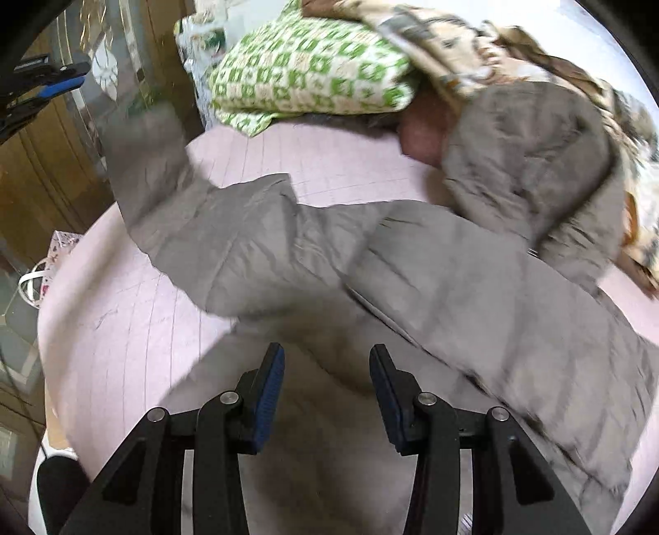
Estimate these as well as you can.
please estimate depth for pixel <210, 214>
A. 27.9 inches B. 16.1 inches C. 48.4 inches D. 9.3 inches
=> D. 9.3 inches
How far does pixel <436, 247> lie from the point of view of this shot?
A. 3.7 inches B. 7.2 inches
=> B. 7.2 inches
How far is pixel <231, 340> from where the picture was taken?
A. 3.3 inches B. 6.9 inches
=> B. 6.9 inches
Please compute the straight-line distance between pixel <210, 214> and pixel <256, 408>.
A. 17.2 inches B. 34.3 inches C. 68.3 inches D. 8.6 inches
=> D. 8.6 inches
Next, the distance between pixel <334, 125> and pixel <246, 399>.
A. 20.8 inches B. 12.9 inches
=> A. 20.8 inches
